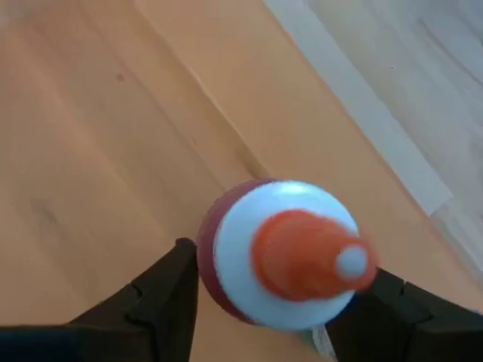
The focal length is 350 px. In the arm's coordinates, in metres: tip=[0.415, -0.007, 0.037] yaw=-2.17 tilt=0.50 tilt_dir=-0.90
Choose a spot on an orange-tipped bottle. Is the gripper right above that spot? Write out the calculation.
Orange-tipped bottle: pixel (290, 254)
Going straight down, the gripper lands at: (228, 245)
Offset right in the picture: about -0.006 m, ignoring height (the point only appears right of the landing spot because of the viewpoint)
Offset up in the picture: about 0.002 m
Picture right, in the arm's axes = (cos(yaw), sin(yaw)) = (cos(-2.17), sin(-2.17)) = (-0.564, -0.826)
Picture up, in the arm's axes = (-sin(yaw), cos(yaw)) = (0.826, -0.564)
Move = offset right * picture right + offset up * picture up = -0.006 * (-0.564, -0.826) + 0.002 * (0.826, -0.564) = (0.005, 0.004) m
Goal = tip + move = (0.415, -0.007) + (0.005, 0.004) = (0.420, -0.003) m
Distance to move = sqrt(0.005^2 + 0.004^2) = 0.006 m
Lined up (within 0.02 m)? 0.006 < 0.02, so yes
